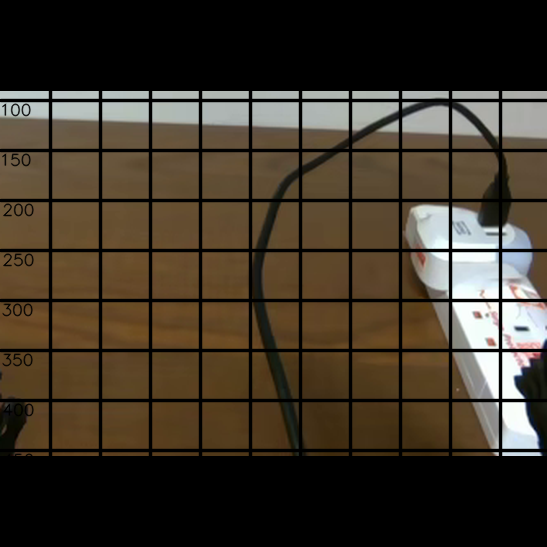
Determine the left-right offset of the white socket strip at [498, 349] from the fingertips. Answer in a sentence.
Seen from the wrist camera, the white socket strip at [498, 349] is offset from the fingertips by 0.138 m right.
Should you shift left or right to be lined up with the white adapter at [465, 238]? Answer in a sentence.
In the photo, the white adapter at [465, 238] is found to the right of the gripper.
